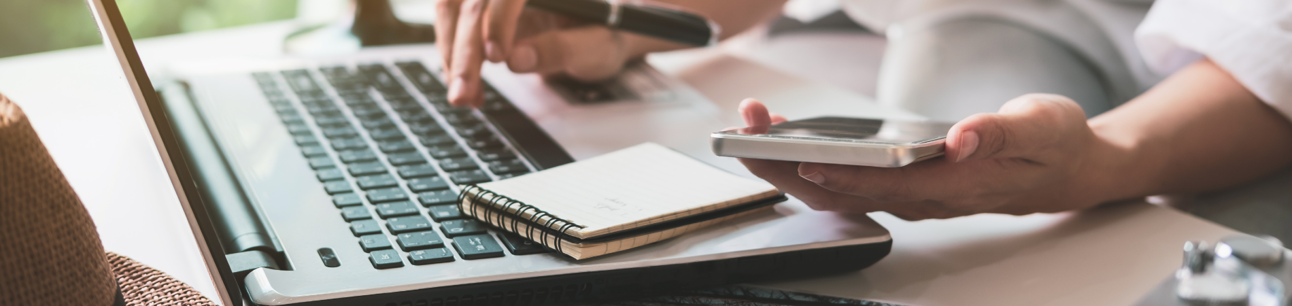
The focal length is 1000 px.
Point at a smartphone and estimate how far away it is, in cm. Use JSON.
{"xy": [836, 142], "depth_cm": 43.3}
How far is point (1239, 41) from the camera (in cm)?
64.2
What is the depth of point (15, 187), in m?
0.366
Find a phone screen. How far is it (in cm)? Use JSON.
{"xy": [853, 130], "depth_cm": 48.7}
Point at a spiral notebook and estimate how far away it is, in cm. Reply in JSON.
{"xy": [617, 202], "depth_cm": 50.6}
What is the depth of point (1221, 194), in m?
0.686
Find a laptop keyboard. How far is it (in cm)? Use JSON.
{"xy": [397, 158], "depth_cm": 61.1}
